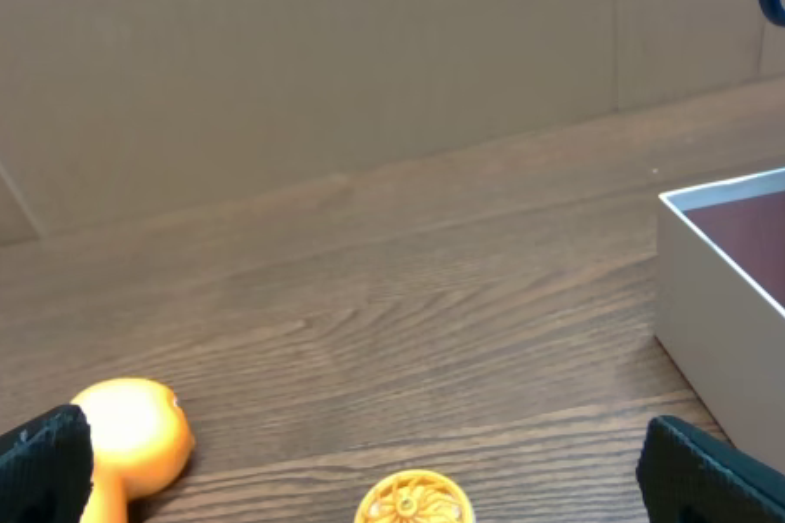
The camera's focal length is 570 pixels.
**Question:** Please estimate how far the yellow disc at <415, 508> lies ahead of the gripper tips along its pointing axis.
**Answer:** Approx. 91 mm

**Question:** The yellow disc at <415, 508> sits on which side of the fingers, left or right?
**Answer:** Right

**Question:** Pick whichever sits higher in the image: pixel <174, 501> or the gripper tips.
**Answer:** The gripper tips

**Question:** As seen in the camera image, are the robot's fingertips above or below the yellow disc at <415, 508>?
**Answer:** Above

